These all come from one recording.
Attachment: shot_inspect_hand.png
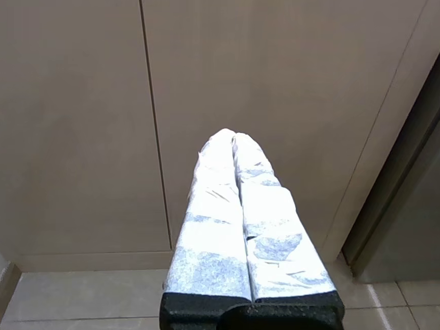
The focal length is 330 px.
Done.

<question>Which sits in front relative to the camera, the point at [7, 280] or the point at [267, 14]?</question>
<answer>The point at [267, 14], by the look of it.</answer>
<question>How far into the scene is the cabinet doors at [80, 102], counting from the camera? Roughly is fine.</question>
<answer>That's 0.63m.</answer>
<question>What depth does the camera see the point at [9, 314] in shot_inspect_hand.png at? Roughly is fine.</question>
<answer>Its depth is about 0.99m.</answer>
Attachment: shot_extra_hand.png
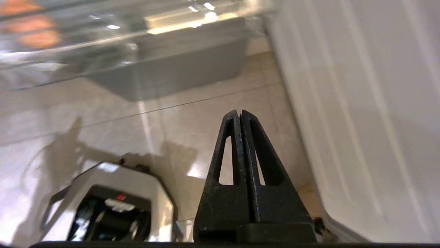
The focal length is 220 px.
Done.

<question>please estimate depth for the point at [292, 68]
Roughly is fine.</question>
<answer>It's 0.35m away.</answer>
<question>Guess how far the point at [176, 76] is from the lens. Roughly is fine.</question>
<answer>Depth: 0.99m.</answer>
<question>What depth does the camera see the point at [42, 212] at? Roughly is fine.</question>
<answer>That's 1.20m.</answer>
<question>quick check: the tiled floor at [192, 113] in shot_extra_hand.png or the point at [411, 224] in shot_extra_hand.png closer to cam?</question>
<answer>Pretty sure it's the point at [411, 224] in shot_extra_hand.png.</answer>
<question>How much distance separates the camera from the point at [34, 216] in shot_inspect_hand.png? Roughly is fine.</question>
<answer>Around 0.86m.</answer>
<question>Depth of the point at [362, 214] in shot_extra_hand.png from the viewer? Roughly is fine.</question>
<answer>Somewhere near 0.27m.</answer>
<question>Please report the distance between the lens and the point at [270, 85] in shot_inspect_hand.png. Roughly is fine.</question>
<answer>About 0.65m from the camera.</answer>
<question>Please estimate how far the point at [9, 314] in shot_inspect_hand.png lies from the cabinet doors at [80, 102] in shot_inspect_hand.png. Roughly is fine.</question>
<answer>I get 0.78m.</answer>
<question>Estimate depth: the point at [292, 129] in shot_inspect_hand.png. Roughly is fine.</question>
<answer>0.73m.</answer>
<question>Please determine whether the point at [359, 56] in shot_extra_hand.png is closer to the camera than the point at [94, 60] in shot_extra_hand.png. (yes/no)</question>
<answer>yes</answer>
